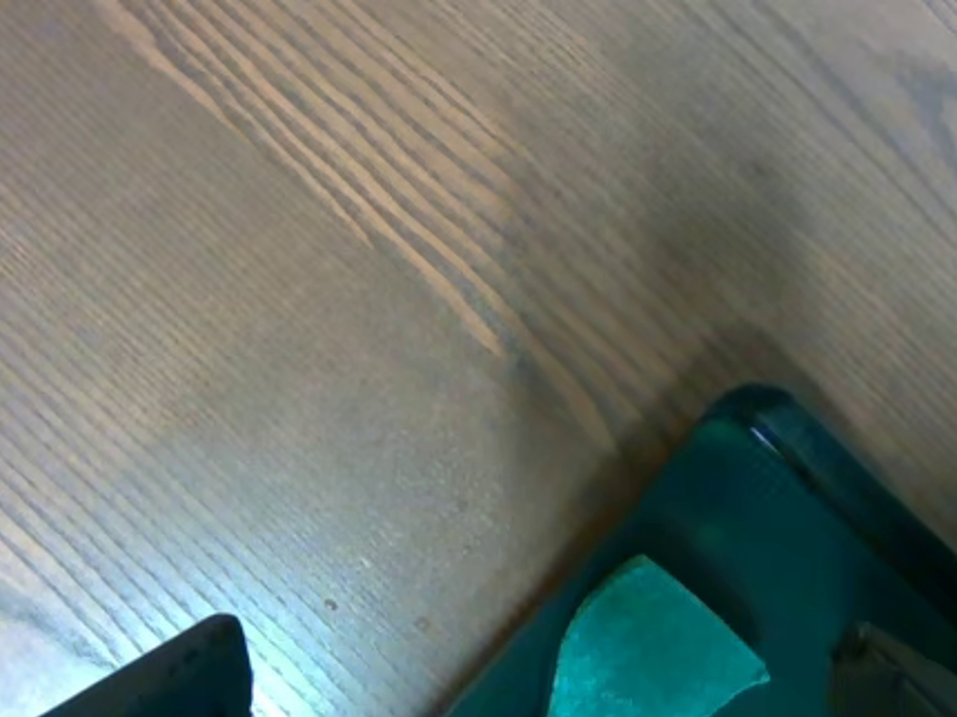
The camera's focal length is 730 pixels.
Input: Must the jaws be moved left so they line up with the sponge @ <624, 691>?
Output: no
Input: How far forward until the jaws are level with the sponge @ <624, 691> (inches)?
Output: 4.7 in
